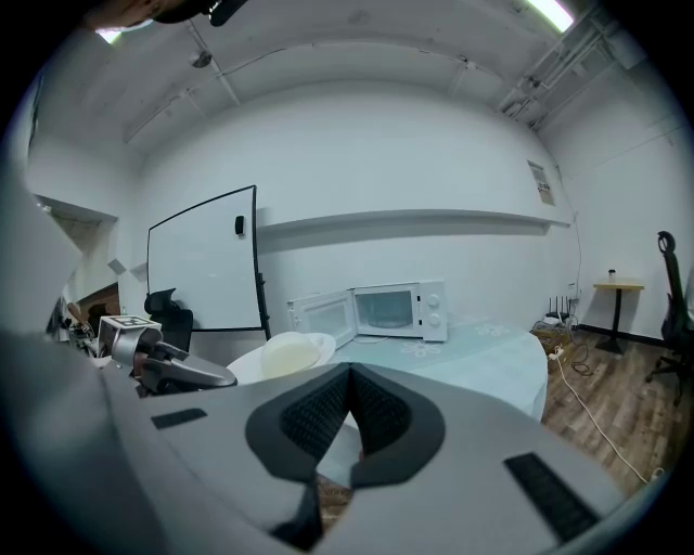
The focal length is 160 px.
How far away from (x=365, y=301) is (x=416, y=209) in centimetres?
76.0

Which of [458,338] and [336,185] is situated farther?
[336,185]

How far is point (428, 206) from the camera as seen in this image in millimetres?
1073

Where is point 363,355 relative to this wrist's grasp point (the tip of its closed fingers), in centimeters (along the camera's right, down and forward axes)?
(6.5, 25.6, 50.9)

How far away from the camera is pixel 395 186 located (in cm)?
106.8

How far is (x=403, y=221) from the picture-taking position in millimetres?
1233

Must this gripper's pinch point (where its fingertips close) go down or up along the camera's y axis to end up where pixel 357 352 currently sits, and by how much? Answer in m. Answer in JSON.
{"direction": "down", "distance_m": 0.259}

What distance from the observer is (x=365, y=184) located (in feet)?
3.484

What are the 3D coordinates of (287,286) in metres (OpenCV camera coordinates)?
(-0.464, 0.070, 1.198)

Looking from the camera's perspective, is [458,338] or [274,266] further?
[274,266]

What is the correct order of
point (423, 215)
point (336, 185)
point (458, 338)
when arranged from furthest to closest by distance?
point (423, 215), point (336, 185), point (458, 338)

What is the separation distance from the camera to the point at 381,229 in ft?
4.025

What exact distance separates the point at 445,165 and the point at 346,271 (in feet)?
3.979

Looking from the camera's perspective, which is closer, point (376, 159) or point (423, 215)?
point (376, 159)

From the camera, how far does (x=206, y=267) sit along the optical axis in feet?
2.908

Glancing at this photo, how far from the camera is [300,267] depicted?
1203 mm

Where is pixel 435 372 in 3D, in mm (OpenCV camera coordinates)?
(256, 282, 414)

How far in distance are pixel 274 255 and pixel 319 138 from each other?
1.002 m

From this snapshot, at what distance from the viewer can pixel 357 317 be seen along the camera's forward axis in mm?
834

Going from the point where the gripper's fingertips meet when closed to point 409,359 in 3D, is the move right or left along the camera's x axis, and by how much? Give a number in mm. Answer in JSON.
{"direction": "right", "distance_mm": 220}

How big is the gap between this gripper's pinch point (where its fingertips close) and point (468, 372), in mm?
488

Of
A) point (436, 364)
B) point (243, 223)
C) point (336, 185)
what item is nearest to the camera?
point (436, 364)

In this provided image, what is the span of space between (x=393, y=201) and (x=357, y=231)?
34.3cm

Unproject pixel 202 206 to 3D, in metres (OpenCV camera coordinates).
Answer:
(-1.061, -0.514, 0.893)

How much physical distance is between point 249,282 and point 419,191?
1.303 m

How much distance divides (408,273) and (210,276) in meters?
1.402

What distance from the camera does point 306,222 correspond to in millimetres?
1109
